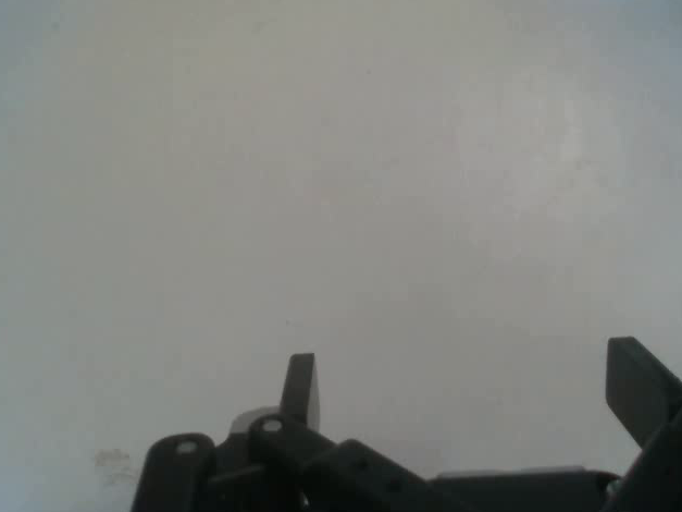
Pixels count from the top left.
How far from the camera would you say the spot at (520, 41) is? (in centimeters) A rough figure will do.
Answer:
36cm
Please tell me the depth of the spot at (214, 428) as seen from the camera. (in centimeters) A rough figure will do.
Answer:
35cm
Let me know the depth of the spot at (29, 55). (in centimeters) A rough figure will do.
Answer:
37cm
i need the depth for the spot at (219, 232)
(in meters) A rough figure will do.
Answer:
0.36m
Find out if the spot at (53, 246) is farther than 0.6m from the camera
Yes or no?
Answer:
No
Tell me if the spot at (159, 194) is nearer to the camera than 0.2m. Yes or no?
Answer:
No
